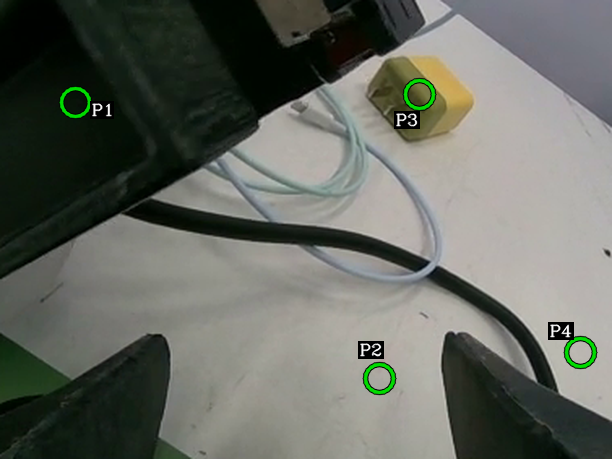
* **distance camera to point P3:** 325 millimetres
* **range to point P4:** 289 millimetres
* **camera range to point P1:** 74 millimetres
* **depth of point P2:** 228 millimetres
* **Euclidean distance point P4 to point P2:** 119 millimetres
